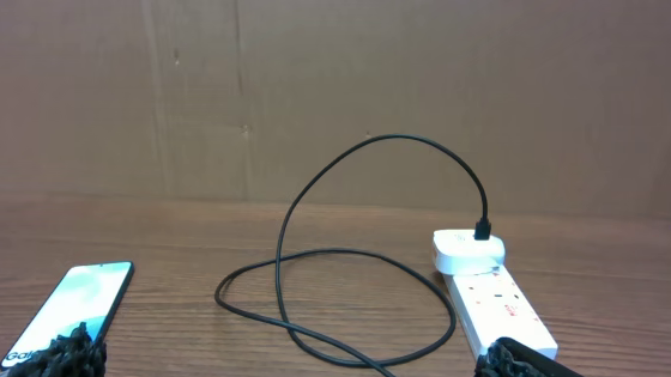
The sideways correction needed to align the end effector with the phone is 0.230 m left.
In camera coordinates, the phone has a depth of 0.412 m.
